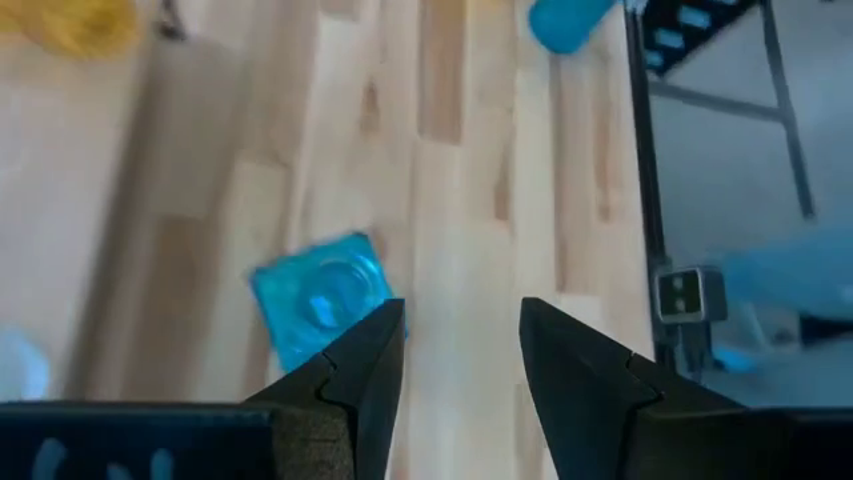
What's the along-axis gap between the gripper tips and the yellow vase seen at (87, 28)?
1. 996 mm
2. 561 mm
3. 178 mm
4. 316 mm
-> 3.
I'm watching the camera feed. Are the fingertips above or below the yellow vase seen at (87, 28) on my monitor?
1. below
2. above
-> 1.
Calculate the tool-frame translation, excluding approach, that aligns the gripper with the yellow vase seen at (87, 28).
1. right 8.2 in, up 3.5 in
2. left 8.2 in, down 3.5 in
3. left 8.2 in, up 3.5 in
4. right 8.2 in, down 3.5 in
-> 3.
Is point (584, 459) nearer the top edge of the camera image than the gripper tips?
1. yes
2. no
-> 2.
